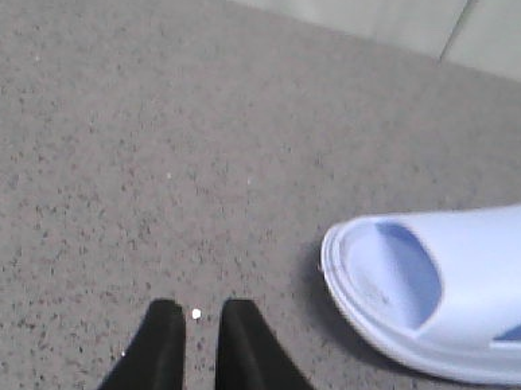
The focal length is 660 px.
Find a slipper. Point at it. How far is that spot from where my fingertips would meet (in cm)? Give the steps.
Where the fingertips would meet: pixel (203, 347), depth ≈ 11.6 cm
Slipper: pixel (471, 296), depth ≈ 30.1 cm
Ahead = object depth - fingertip depth = 30.1 - 11.6 = 18.5 cm
Right of the fingertips ≈ 12.0 cm
Down from the fingertips ≈ 2.9 cm
Straight-line distance = sqrt(ahead^2 + right^2 + down^2) = sqrt(18.5^2 + 12.0^2 + 2.9^2) = 22.2 cm
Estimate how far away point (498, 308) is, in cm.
30.2
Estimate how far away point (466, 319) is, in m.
0.30
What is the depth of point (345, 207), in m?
0.41
